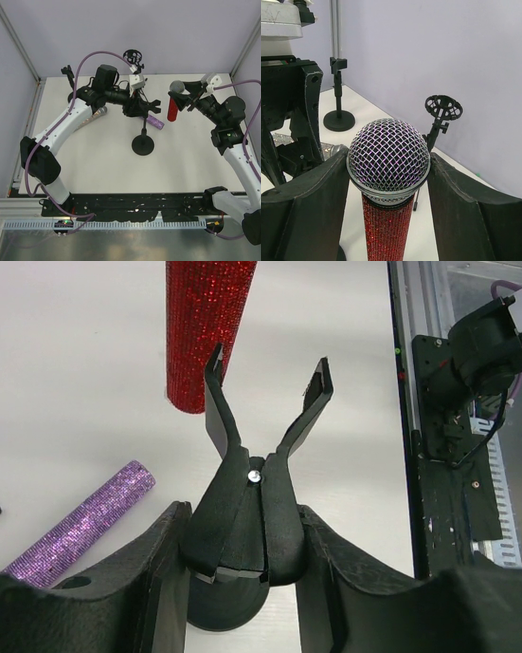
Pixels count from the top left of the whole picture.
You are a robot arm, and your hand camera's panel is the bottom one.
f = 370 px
The empty forked clip at column 279, row 511 and the spot at column 482, row 329 differ in depth, and the closer of them is the empty forked clip at column 279, row 511.
From the viewpoint, the spot at column 52, row 324 is farther than the spot at column 235, row 581 by approximately 8.5 centimetres.
From the camera's viewpoint, the farther of the spot at column 256, row 569 and the spot at column 412, row 454 is the spot at column 412, row 454.
The 3D distance between the spot at column 256, row 569 and the empty forked clip at column 279, row 511 comes to 1.9 centimetres.
A straight line from the spot at column 412, row 454 to the spot at column 52, row 324 would be 49.8 centimetres long.
